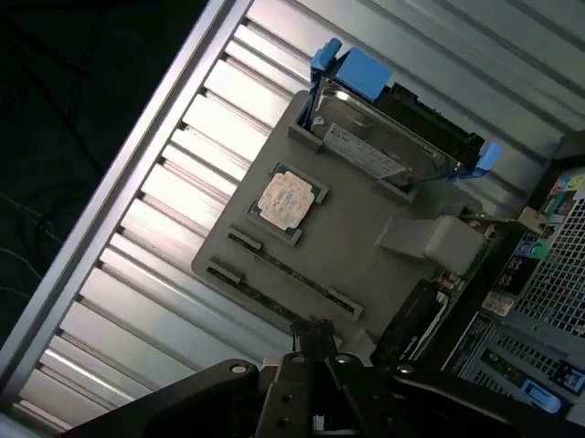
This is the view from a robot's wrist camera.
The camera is 36 centimetres above the work surface.
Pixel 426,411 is 26 centimetres above the work surface.
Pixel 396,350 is 7 centimetres above the work surface.
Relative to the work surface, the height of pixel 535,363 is 10 centimetres.
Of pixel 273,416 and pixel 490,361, pixel 490,361 is lower.
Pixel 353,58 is 16 centimetres above the work surface.
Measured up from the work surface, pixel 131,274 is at 0 centimetres.
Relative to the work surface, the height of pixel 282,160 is 2 centimetres.
